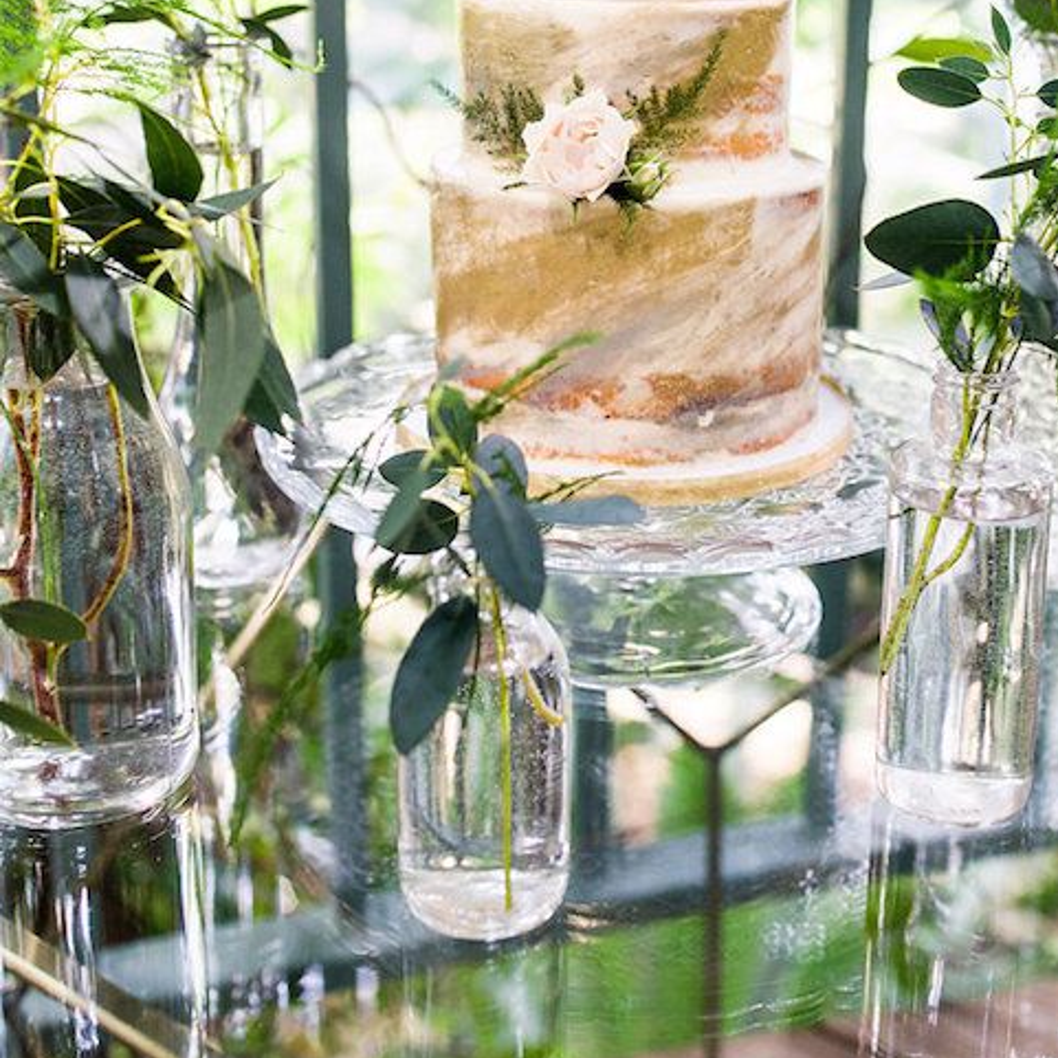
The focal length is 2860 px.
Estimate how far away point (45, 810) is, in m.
1.145
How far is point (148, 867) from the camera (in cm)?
112.5
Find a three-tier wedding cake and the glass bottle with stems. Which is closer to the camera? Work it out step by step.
Three-tier wedding cake: at (632, 172), depth ≈ 119.3 cm
Glass bottle with stems: at (238, 469), depth ≈ 136.0 cm
Depths: 119.3 < 136.0
Closer to the camera: three-tier wedding cake
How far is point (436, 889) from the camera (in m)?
1.095
